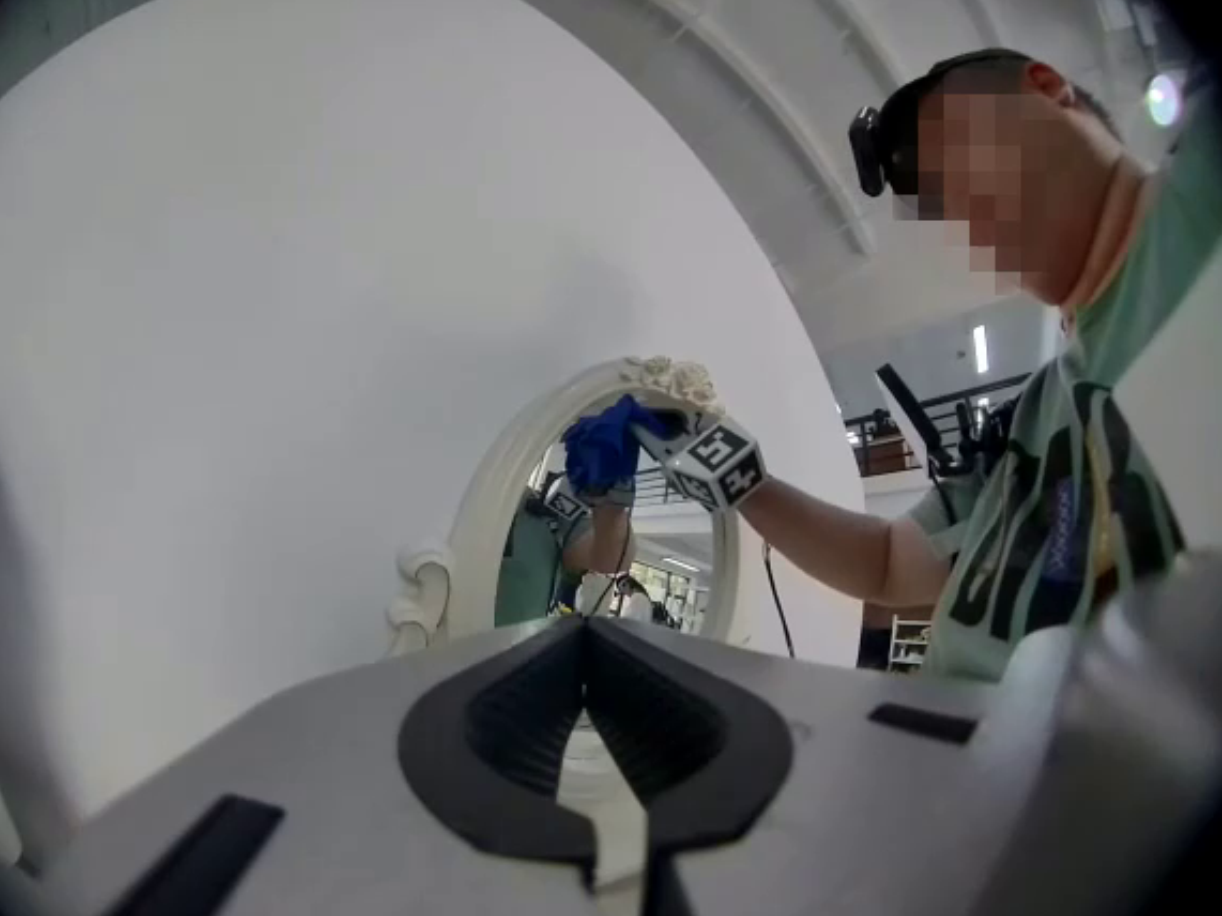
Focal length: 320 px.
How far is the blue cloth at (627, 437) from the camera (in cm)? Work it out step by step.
Actual span ≈ 14.8 cm
Edge pixels: (566, 470), (661, 420)
Apparent span = √((661 - 566)² + (470 - 420)²) = 107 px
Depth = focal length · actual span / apparent span = 320 · 14.8 / 107 = 44.3 cm
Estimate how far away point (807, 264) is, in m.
3.728
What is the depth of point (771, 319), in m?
1.053
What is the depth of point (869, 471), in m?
3.089
